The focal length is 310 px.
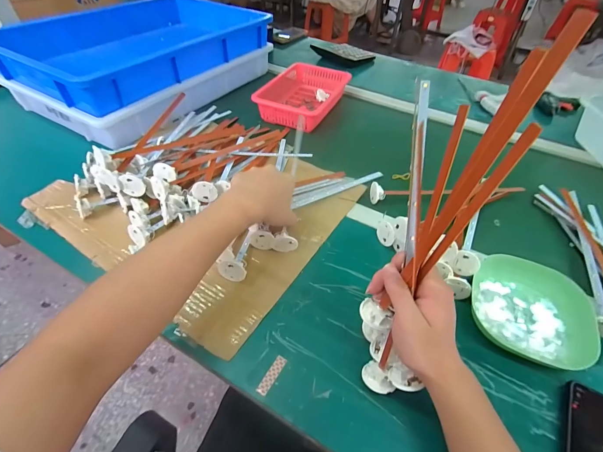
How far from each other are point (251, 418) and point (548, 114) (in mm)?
1046

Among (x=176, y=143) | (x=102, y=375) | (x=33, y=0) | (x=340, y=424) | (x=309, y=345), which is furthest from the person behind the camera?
(x=33, y=0)

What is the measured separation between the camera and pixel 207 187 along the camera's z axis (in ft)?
1.61

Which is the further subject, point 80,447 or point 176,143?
point 80,447

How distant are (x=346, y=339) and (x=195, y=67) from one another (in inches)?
26.09

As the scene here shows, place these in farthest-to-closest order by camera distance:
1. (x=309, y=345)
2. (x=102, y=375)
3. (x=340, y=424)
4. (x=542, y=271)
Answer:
1. (x=542, y=271)
2. (x=309, y=345)
3. (x=340, y=424)
4. (x=102, y=375)

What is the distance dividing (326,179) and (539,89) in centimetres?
42.3

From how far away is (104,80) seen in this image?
21.53 inches

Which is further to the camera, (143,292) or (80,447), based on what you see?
(80,447)

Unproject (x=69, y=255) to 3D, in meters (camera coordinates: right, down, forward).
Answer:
(-0.341, 0.043, 0.466)

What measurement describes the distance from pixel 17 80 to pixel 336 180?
0.70 metres

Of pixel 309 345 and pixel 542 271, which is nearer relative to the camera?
pixel 309 345

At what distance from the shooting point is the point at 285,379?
357 millimetres

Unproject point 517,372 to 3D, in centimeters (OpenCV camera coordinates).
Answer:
(25.8, 17.5, 36.2)

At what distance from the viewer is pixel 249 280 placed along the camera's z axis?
0.45m

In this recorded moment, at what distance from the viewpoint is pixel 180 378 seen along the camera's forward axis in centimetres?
107.9

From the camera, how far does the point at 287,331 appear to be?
39.3 cm

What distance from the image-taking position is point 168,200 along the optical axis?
0.49 meters

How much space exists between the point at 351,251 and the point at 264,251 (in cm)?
13.5

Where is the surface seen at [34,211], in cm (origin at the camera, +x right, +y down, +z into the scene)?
(-43.4, -2.4, 51.6)

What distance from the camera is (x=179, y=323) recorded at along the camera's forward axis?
0.40 m

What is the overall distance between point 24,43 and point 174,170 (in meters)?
0.53

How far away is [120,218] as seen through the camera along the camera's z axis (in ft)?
1.73
